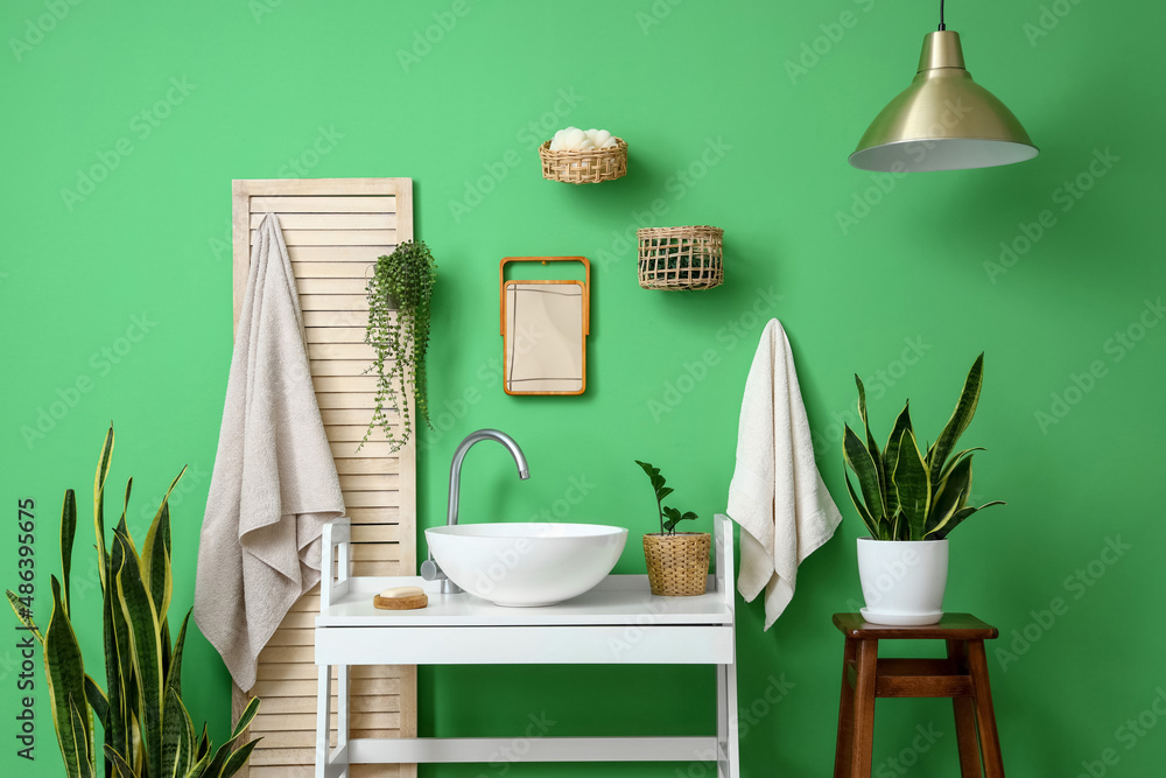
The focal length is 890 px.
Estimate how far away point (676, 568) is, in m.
1.958
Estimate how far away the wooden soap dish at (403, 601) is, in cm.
182.5
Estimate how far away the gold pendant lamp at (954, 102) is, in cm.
172.9
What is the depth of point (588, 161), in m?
2.010
